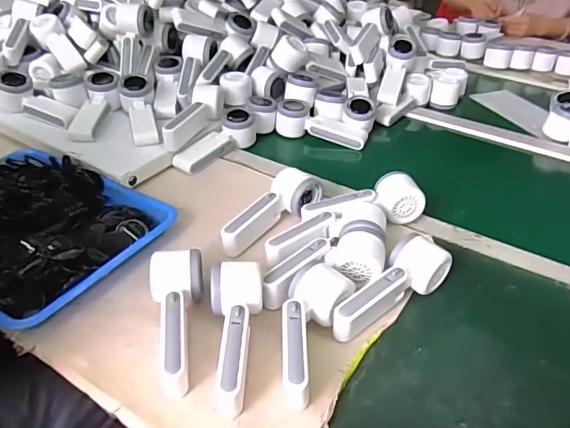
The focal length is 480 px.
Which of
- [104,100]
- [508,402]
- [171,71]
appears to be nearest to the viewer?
[508,402]

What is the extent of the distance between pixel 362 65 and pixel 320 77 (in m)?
0.09

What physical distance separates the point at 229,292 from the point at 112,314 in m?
0.15

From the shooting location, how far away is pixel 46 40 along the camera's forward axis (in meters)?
0.94

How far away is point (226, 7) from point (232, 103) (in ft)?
0.89

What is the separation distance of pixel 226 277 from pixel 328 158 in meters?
0.44

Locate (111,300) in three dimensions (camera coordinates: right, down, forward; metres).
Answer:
(-0.202, 0.101, 0.557)

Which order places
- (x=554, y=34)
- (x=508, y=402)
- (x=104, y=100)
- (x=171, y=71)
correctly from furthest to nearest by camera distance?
(x=554, y=34), (x=171, y=71), (x=104, y=100), (x=508, y=402)

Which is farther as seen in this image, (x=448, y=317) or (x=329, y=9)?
(x=329, y=9)

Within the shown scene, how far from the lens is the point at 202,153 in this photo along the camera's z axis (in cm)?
80.0

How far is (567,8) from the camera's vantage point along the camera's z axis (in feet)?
5.10

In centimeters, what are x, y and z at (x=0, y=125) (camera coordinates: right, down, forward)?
(-49.8, -15.6, 83.9)

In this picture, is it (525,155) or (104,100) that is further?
(525,155)

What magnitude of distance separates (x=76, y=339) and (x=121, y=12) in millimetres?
667

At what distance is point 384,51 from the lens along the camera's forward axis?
1022 mm

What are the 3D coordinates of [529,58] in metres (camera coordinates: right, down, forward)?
(0.612, -0.390, 1.199)

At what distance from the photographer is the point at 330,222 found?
62.0cm

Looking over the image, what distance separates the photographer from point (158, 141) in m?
0.77

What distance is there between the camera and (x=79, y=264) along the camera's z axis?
1.844 ft

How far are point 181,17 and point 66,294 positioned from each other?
2.015 ft

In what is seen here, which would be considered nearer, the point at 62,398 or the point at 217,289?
the point at 217,289

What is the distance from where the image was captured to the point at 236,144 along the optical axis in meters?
0.83

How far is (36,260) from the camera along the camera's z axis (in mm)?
563
